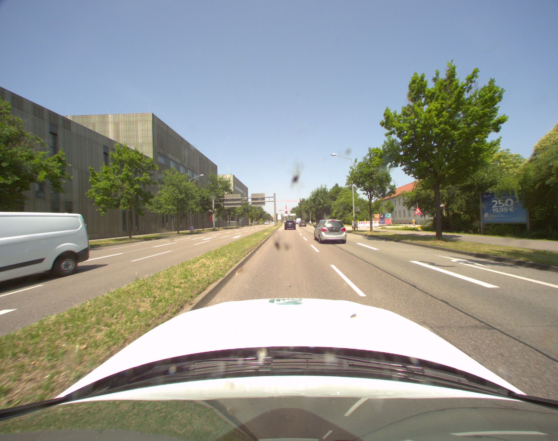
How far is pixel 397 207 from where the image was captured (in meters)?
63.2

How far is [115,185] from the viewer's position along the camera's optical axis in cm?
2050

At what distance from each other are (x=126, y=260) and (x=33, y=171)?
32.0 feet

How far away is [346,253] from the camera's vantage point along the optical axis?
928cm

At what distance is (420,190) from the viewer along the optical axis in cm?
2310

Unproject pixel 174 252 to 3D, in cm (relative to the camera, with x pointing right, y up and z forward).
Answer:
(-554, -170, 1065)

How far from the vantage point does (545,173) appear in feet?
38.4

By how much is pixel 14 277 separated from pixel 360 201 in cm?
5690

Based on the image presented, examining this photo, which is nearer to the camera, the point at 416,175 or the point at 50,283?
the point at 50,283

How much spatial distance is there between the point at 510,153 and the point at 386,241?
18.1 metres

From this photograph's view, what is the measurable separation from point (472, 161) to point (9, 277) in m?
18.3

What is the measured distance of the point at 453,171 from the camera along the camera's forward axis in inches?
455

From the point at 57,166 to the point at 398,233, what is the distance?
2567 centimetres

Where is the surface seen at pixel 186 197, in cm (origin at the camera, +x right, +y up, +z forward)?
(-1456, 321, 3143)

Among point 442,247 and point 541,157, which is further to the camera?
point 541,157

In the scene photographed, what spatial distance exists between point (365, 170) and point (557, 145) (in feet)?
38.5

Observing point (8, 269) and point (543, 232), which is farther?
point (543, 232)

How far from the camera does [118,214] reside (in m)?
29.8

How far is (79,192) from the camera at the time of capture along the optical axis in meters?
24.3

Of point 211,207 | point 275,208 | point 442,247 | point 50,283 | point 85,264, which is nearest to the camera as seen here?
point 50,283

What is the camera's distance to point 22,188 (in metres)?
13.0

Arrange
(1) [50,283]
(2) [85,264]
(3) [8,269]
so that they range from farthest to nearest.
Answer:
(2) [85,264], (1) [50,283], (3) [8,269]

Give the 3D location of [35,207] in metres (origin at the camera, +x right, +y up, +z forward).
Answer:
(-23.59, 1.06, 19.88)
